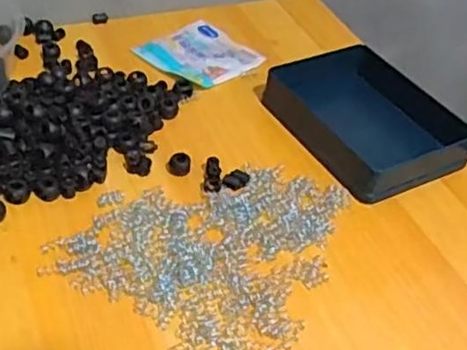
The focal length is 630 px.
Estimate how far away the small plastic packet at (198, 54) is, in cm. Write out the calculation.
Edges: (132, 49), (265, 60)
True size ≈ 12.7 cm
Size in the image = √((265 - 132)² + (60 - 49)²) = 133 px
Distance = focal length · true size / size in the image = 630 · 12.7 / 133 = 60.2 cm
